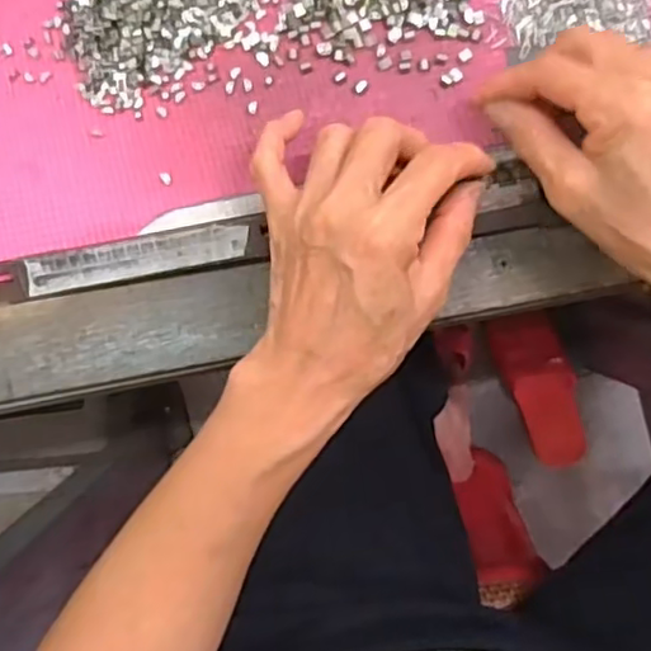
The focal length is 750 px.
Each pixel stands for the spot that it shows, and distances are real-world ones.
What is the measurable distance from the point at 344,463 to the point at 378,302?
27.2cm

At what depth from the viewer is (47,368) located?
0.373 meters

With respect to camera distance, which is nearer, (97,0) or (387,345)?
(387,345)

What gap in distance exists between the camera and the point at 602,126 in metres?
0.298

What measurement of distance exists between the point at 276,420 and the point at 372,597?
0.903 ft

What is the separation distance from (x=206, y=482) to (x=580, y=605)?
356mm

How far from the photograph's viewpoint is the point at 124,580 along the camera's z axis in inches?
12.90

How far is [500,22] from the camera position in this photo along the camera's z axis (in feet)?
1.228

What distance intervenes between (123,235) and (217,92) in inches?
3.43

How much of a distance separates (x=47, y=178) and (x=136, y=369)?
0.108 m

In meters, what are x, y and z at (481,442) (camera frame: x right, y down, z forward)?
(0.207, 0.152, 1.049)

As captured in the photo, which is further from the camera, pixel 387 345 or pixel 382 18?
pixel 382 18

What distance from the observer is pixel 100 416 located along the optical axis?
3.510 feet

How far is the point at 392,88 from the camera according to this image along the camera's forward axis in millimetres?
372

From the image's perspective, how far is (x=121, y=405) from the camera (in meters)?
1.076

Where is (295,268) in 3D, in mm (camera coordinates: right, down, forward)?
(-14, -26, 322)

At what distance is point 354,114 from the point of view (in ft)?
1.221

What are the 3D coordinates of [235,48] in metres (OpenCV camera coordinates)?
(-0.047, -0.143, 0.373)

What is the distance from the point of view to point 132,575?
327 millimetres

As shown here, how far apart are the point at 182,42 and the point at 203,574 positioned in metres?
0.254
